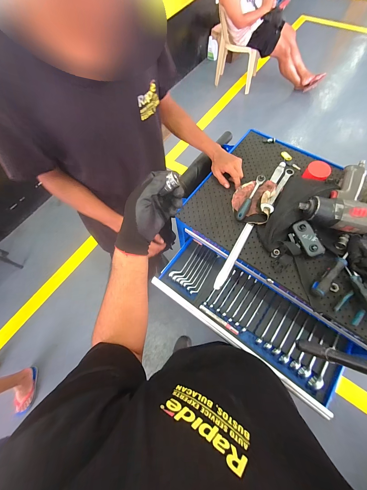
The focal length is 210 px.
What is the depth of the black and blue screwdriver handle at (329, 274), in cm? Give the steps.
Endpoints: (347, 254), (312, 293)
Physical size ≈ 13.1 cm
Size in the image = √((347 - 312)² + (293 - 254)²) = 52 px
Distance from the camera = focal length · physical size / size in the image = 210 · 13.1 / 52 = 52.9 cm
